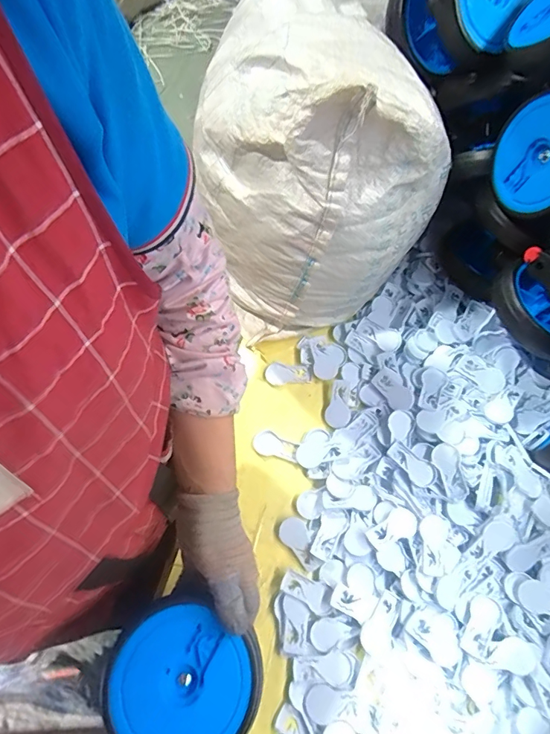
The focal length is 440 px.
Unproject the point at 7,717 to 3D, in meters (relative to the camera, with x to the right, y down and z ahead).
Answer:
(-0.342, 0.448, 0.566)

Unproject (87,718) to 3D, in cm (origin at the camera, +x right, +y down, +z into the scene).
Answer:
(-25.1, 47.2, 59.2)

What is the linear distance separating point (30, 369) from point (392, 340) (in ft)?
1.622

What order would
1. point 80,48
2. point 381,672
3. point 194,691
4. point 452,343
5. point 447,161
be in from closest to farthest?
1. point 80,48
2. point 194,691
3. point 381,672
4. point 447,161
5. point 452,343

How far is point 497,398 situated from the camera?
0.566 m

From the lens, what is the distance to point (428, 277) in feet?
2.135

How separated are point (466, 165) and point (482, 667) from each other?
0.594 meters

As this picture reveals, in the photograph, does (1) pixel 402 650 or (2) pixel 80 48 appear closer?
(2) pixel 80 48

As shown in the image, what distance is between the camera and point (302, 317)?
1.987 feet

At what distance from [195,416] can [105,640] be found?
35.25 inches

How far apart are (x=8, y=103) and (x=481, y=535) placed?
1.870 ft

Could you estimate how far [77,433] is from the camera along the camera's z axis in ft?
0.833

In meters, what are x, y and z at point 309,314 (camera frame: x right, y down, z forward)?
(0.048, -0.070, 0.598)

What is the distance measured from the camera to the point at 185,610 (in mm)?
396

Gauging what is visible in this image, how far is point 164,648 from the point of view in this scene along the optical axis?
1.267ft

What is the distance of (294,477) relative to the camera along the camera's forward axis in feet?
1.834

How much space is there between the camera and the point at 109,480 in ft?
0.981

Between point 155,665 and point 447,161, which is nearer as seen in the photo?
point 155,665

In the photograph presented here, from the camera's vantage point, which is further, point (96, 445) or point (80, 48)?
point (96, 445)

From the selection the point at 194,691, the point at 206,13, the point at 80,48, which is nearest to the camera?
the point at 80,48

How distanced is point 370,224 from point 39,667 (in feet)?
2.638

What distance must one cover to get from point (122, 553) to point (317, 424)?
28.7 centimetres

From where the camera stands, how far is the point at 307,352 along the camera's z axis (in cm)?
62.6
